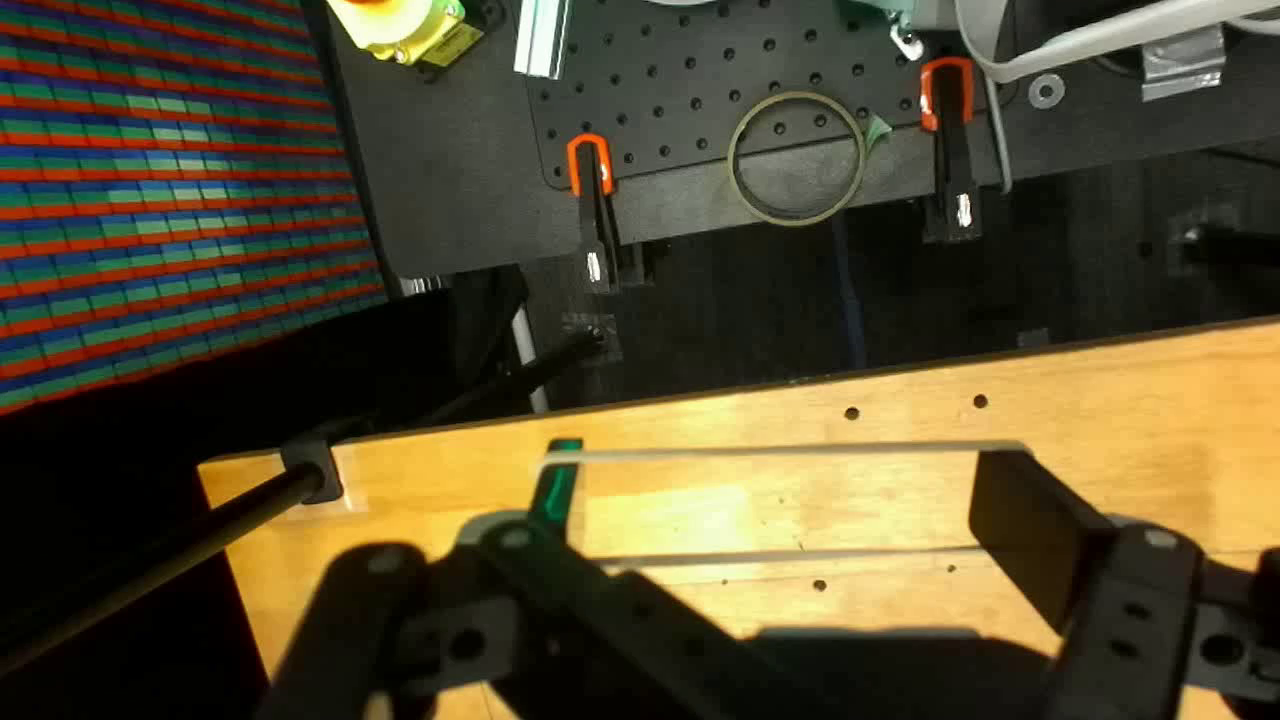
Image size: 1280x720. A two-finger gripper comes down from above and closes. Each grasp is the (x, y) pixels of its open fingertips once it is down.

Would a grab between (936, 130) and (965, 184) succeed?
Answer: No

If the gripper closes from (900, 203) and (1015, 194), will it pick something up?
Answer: Yes

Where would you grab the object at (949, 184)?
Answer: [[918, 163], [984, 151]]

